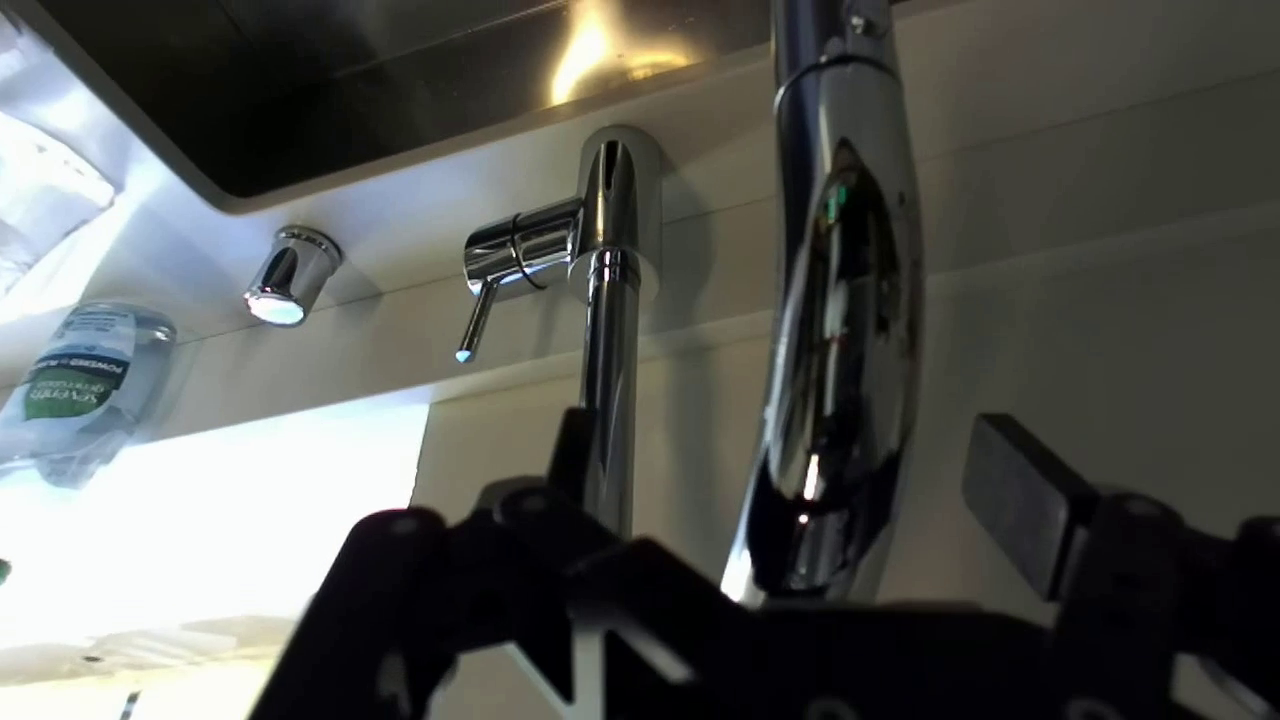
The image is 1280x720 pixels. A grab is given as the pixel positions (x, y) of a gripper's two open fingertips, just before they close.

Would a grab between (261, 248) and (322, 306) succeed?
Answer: Yes

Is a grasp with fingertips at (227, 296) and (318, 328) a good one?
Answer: No

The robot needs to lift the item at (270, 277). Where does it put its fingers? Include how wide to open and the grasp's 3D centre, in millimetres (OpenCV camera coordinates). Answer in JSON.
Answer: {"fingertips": [[241, 259], [336, 294]], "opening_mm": 64, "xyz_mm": [-251, -61, 518]}

